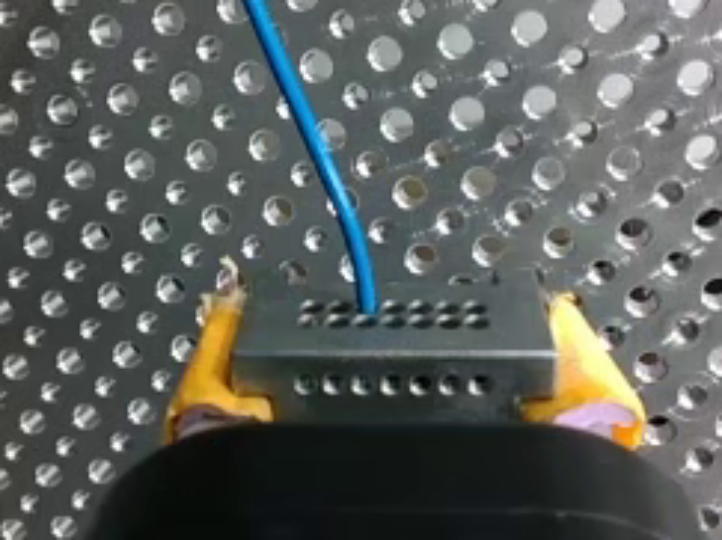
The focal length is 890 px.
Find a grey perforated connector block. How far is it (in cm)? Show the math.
Location: (438, 360)
Edge pixels: (235, 355), (549, 344)
Size in the image = √((549 − 235)² + (355 − 344)²) = 314 px
Actual size ≈ 4.0 cm
Depth = focal length × actual size / size in the image = 890 × 4.0 / 314 = 11.3 cm
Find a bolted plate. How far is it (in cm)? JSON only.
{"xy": [643, 31], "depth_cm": 23.4}
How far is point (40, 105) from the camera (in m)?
0.271
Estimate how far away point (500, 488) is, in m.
0.079
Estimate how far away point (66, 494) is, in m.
0.307
